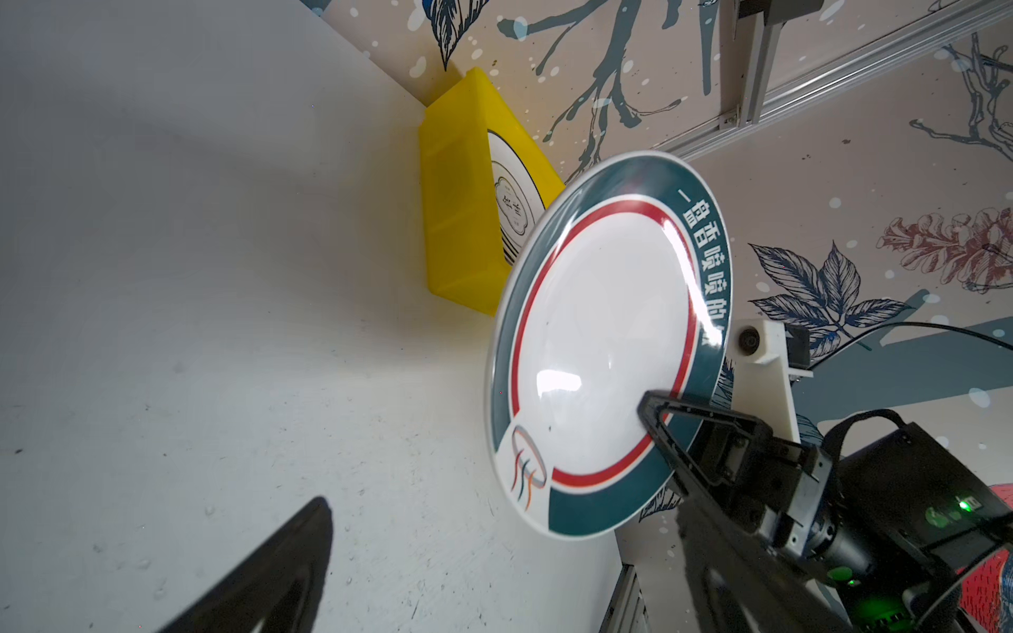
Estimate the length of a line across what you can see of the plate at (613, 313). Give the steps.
Physical size ≈ 19.2 cm
Opposite edges: (571, 538), (644, 151)
Size in pixels = √((644 − 571)² + (538 − 151)²) = 394 px
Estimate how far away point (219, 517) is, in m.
0.184
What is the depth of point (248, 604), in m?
0.064
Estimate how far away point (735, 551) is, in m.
0.074
